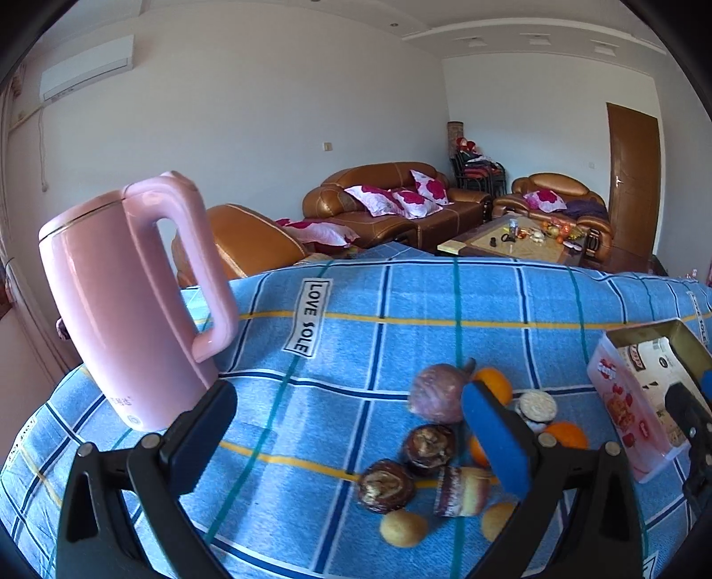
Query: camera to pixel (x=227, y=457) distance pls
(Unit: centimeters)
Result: 17.3 cm, roughly.
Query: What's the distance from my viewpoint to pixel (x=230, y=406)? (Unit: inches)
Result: I'd say 3.7 in.
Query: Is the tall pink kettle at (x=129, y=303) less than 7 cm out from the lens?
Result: no
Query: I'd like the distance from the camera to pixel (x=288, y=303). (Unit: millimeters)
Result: Depth: 302 mm.
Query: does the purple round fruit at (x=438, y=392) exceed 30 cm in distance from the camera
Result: no
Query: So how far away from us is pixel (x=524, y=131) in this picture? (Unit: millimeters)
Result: It's roughly 2689 mm from the lens.
